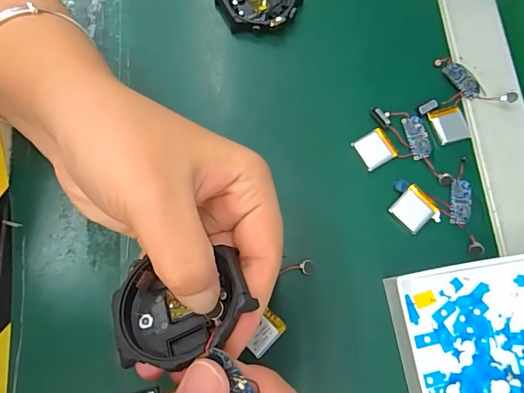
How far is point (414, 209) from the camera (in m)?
0.231
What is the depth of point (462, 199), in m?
0.236
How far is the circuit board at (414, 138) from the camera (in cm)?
24.8
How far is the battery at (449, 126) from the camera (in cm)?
25.0
